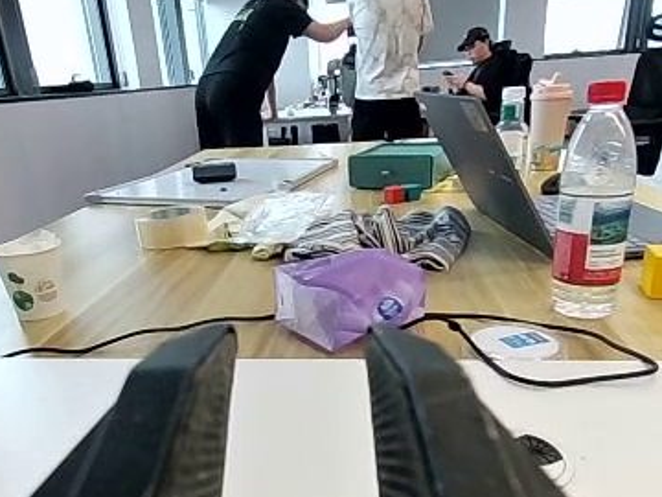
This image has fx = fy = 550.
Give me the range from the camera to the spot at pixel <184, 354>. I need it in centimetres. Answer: Maybe 7.8 cm.
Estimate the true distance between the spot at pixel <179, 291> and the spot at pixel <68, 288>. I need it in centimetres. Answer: 15.9 cm
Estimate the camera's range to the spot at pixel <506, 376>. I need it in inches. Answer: Approximately 17.5 in.
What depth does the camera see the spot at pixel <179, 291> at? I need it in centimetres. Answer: About 68.9 cm from the camera.
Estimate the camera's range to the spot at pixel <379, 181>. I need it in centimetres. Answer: It's roughly 125.7 cm from the lens.
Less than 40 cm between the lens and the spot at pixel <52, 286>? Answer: No
